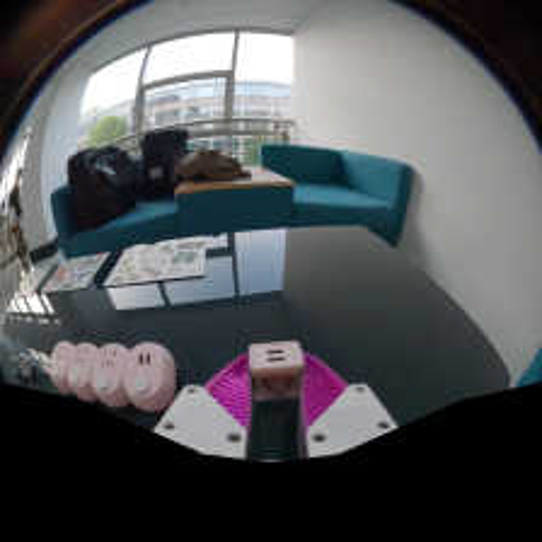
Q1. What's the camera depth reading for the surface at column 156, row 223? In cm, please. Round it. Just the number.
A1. 71

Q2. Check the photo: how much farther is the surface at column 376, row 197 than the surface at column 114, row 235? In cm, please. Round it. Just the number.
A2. 41

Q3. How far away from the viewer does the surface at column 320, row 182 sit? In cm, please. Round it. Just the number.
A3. 140

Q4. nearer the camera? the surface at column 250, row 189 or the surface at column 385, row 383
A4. surface at column 385, row 383

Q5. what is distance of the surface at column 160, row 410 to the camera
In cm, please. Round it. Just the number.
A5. 15

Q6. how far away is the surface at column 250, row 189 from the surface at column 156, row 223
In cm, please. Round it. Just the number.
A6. 38

